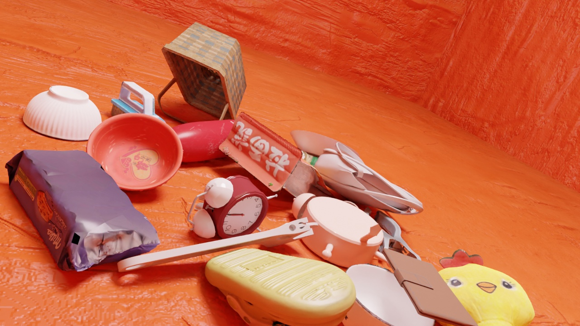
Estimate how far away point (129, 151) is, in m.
0.589
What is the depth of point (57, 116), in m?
0.665
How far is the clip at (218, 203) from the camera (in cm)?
62.9
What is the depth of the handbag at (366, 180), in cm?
79.6
